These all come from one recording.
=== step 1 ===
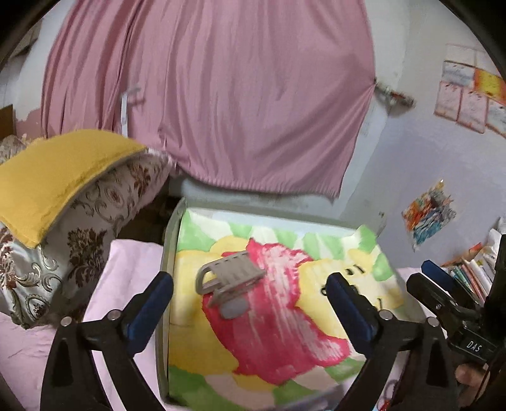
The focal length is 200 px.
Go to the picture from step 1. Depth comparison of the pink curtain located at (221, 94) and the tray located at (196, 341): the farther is the pink curtain.
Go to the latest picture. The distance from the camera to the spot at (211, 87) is 915 millimetres.
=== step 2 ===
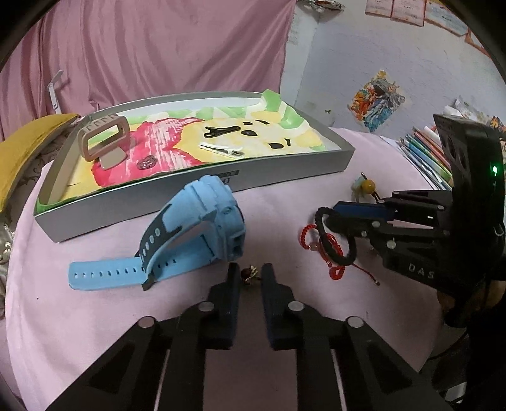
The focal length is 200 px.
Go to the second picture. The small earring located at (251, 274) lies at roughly 122 millimetres from the camera.
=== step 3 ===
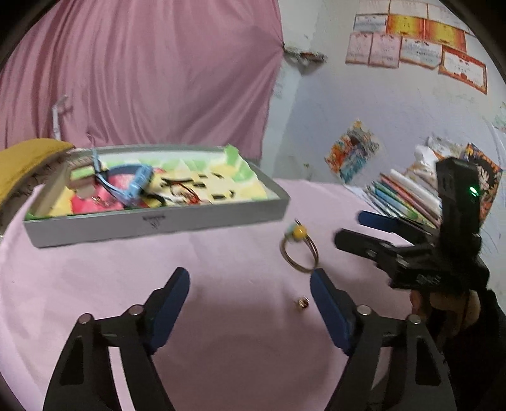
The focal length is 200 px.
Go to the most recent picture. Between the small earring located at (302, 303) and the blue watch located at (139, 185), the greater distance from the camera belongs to the blue watch.
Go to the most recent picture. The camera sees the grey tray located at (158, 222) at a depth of 181 millimetres.
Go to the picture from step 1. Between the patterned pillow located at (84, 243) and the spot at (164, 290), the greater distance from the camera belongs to the patterned pillow located at (84, 243).
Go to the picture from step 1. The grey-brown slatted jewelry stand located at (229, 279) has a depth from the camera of 151 millimetres.
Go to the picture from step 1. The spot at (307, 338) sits 168 millimetres from the camera.
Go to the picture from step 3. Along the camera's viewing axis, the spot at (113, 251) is 157 millimetres out.
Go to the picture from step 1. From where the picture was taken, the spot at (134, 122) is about 947 millimetres away.
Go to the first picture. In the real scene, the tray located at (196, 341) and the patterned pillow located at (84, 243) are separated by 376 millimetres, point to point.
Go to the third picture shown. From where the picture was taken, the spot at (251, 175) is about 352 millimetres away.
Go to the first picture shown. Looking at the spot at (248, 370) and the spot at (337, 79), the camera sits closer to the spot at (248, 370).
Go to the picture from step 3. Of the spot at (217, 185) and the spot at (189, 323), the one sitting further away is the spot at (217, 185).
